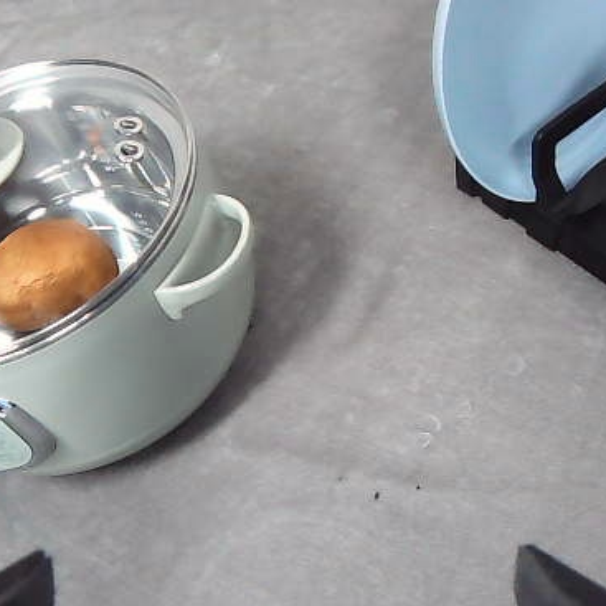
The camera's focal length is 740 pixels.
the lid at pixel (85, 141) lateral offset - left by 13.1 centimetres
the blue plate at pixel (514, 61) fingertip range - 42.9 centimetres
gripper-frame up/down to the lid at pixel (85, 141) - up by 4.9 centimetres
